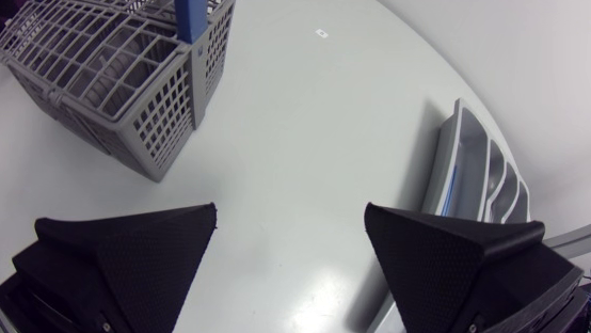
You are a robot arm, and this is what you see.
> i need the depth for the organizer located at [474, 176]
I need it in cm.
29.4 centimeters.
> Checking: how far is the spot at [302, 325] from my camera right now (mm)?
195 millimeters.
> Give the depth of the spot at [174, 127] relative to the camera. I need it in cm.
16.7 centimeters.
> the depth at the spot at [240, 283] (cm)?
19.3 centimeters.
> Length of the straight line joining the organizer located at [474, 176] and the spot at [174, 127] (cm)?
38.6 centimeters.
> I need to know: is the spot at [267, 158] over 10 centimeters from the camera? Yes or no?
Yes.
